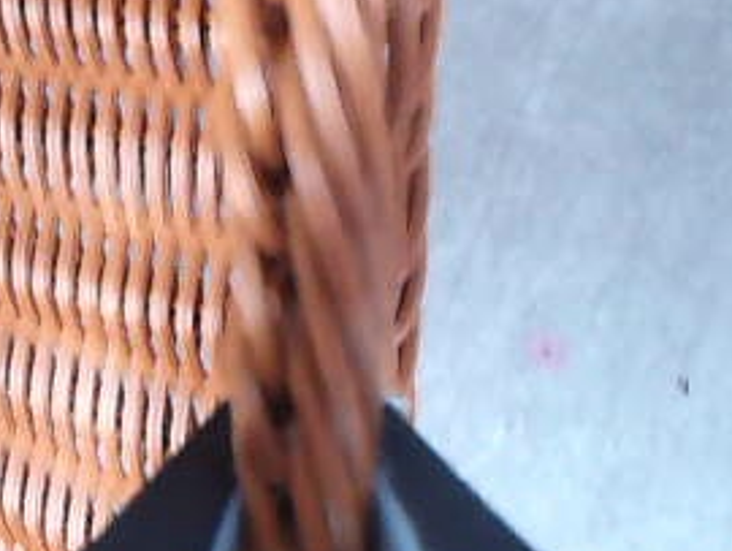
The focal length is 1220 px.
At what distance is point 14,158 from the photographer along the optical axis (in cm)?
20.6

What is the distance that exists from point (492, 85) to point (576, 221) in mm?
45

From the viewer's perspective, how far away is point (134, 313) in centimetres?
19.3

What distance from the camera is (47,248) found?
0.669ft

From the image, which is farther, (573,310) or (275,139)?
(573,310)

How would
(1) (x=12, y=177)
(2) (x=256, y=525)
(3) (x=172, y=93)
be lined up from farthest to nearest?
(1) (x=12, y=177), (3) (x=172, y=93), (2) (x=256, y=525)

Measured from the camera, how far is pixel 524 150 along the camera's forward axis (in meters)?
0.341

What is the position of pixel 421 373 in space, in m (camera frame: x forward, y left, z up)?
(0.352, -0.016, -0.028)

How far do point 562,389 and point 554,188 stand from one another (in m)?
0.056

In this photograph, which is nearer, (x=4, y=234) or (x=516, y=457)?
(x=4, y=234)

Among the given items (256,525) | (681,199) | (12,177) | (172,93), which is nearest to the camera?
(256,525)

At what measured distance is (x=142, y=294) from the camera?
19.1 centimetres

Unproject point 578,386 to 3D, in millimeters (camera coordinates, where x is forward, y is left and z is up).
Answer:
(342, -59, -30)

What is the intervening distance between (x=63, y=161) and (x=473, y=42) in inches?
6.74

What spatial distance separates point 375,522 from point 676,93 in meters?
0.248

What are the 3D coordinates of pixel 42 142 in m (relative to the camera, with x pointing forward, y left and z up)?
(0.201, 0.054, 0.022)

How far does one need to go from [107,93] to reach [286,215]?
93mm

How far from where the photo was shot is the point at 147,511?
0.339 feet

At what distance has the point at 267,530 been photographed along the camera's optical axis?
0.100 meters

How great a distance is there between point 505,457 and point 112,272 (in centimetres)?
18.0

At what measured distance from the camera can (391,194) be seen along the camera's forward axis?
0.361 ft

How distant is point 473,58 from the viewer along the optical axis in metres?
0.343

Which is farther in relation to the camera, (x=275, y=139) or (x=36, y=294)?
(x=36, y=294)
